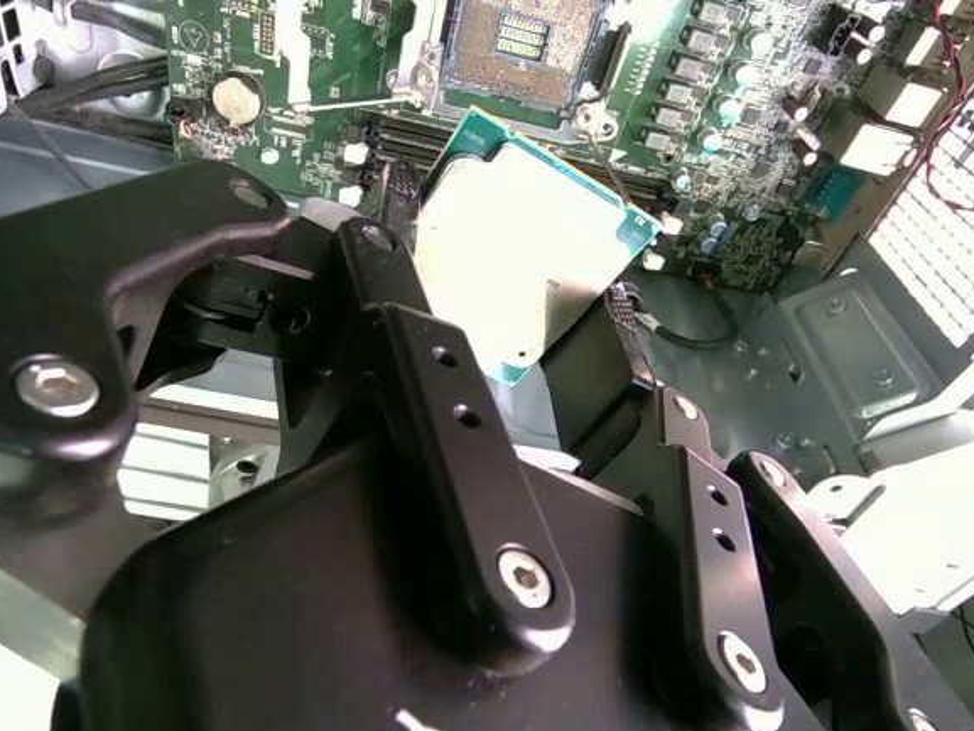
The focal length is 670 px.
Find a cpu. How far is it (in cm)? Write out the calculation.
Pixel: (530, 254)
Opposite edges: (424, 201), (588, 308)
Size in pixels = sqrt((588 - 424)^2 + (308 - 201)^2) = 196 px
Physical size: about 4.4 cm
Distance from the camera = focal length * physical size / size in pixels = 670 * 4.4 / 196 = 15.0 cm
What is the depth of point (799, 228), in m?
0.311
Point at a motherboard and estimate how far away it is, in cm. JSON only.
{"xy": [235, 26], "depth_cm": 27.1}
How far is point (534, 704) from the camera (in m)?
0.065
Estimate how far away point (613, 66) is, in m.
0.276
